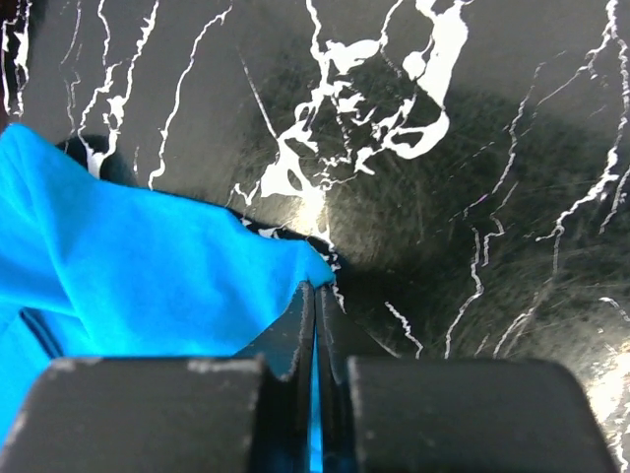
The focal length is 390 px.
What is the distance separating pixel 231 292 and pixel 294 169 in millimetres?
55

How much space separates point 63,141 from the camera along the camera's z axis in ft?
0.615

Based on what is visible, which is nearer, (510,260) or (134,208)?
(510,260)

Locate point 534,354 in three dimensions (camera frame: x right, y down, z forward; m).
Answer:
(0.074, 0.039, 0.131)

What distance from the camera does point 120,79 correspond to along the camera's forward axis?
0.563 ft

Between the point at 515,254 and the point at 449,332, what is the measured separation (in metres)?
0.036

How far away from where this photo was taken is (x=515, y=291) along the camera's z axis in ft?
0.428

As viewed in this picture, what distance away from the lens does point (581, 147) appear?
119 mm

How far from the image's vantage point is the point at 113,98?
17.4 centimetres

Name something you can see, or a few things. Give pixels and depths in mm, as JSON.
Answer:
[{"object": "cloth", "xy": [148, 276], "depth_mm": 161}]

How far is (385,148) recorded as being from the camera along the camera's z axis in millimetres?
138

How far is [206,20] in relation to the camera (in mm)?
154

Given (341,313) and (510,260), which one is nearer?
(341,313)

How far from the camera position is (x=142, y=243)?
164mm

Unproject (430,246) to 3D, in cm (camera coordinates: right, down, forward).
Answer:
(4.0, 0.2, 13.8)

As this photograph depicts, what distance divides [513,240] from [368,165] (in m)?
0.056

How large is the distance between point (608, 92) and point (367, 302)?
0.102 m

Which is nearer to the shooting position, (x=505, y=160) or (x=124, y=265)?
(x=505, y=160)
